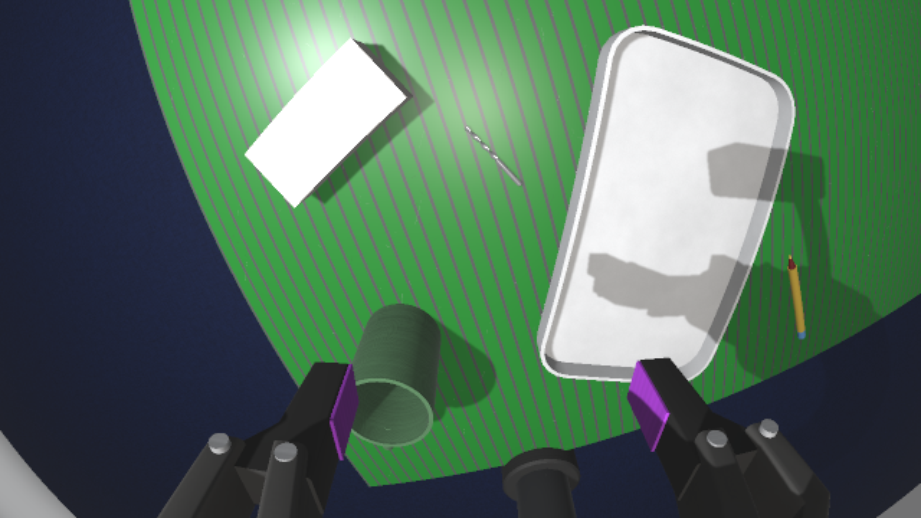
**Question:** how much further does the gripper need to advance to be level with the block
In inches, please. Round it.
**Answer:** approx. 8 inches

**Question:** you're the gripper. is the drill bit less than 4 inches from your fingertips?
**Answer:** no

**Question:** How far laterally do the gripper fingers have to travel to be aligned with the pen? In inches, please. Round it.
**Answer:** right: 13 inches

**Question:** Distance from the jaw tips to the mug along the approach axis? In inches, please. Round it.
**Answer:** approx. 6 inches

**Question:** The pen — depth? In inches, please. Round it.
**Answer:** approx. 13 inches

**Question:** Horizontal alignment with the tray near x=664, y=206 requires moving which way, left or right?
**Answer:** right

**Question:** Tell me the along-axis distance from the gripper's tips to the tray. In inches, please. Round it.
**Answer:** approx. 9 inches

**Question:** So is the block left of the fingers, or right of them?
**Answer:** left

